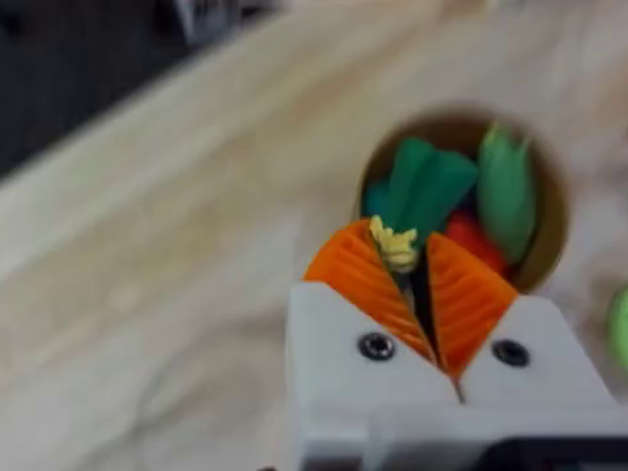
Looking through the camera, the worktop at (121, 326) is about 434 millimetres away.
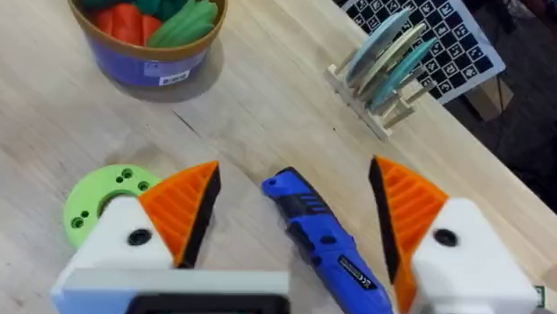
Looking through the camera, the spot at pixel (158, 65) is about 298 millimetres away.
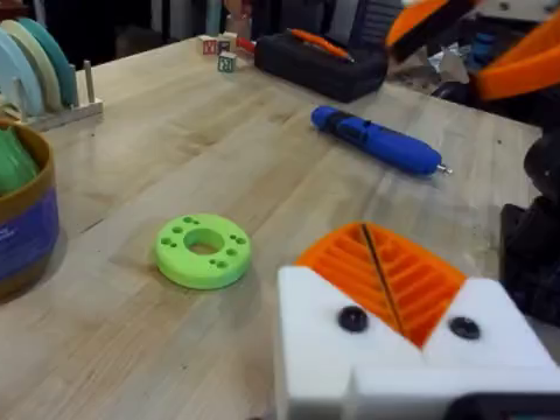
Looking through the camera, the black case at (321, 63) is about 793 millimetres away.
